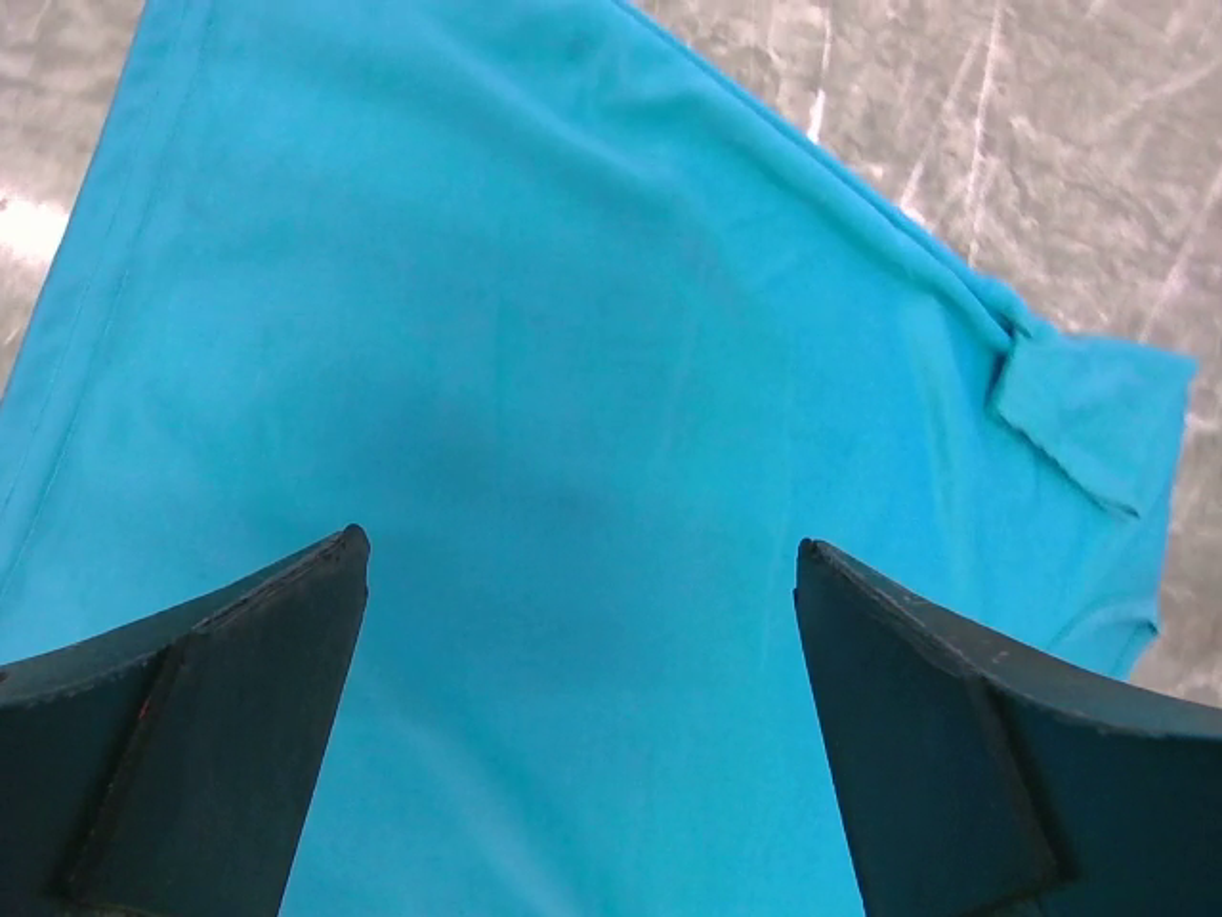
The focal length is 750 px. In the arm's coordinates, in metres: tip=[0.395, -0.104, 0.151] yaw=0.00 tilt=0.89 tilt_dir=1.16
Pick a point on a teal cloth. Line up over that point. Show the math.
Teal cloth: at (468, 277)
Where the gripper would land: (428, 480)
Offset right in the image ≈ 0.014 m
Offset up in the image ≈ 0.072 m
Image right, in the arm's axes = (cos(yaw), sin(yaw)) = (cos(0.00), sin(0.00)) = (1.000, 0.000)
Image up, in the arm's axes = (-sin(yaw), cos(yaw)) = (0.000, 1.000)
Move = offset right × image right + offset up × image up = 0.014 × (1.000, 0.000) + 0.072 × (0.000, 1.000) = (0.014, 0.072) m
Target = tip + move = (0.395, -0.104) + (0.014, 0.072) = (0.409, -0.032) m
Length of the move = √(0.014² + 0.072²) = 0.073 m
Lined up already (within 0.02 m)? 0.073 ≥ 0.02, so no
